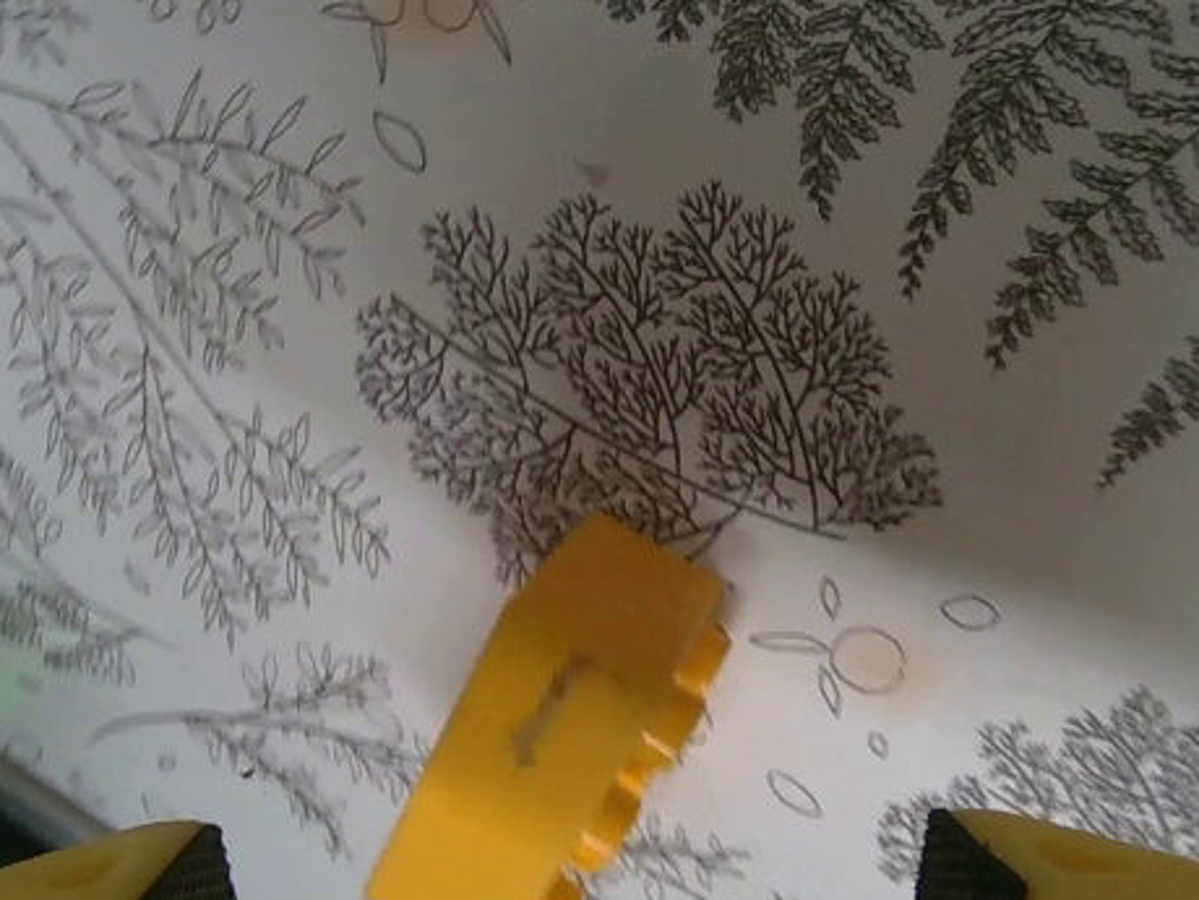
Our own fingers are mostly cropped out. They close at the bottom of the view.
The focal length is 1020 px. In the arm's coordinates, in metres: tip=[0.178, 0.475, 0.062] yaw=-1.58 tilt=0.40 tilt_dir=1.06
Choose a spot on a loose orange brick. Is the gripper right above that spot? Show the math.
Loose orange brick: pixel (556, 736)
Going straight down, the gripper lands at: (624, 777)
Gap right in the picture ≈ -0.007 m
Gap up in the picture ≈ 0.004 m
Picture right, in the arm's axes = (cos(yaw), sin(yaw)) = (cos(-1.58), sin(-1.58)) = (-0.009, -1.000)
Picture up, in the arm's axes = (-sin(yaw), cos(yaw)) = (1.000, -0.009)
Move = gap right × picture right + gap up × picture up = -0.007 × (-0.009, -1.000) + 0.004 × (1.000, -0.009) = (0.004, 0.007) m
Target = tip + move = (0.178, 0.475) + (0.004, 0.007) = (0.182, 0.482) m
Distance to move = √(0.004² + 0.007²) = 0.008 m
Lined up (within 0.02 m)? 0.008 < 0.02, so yes
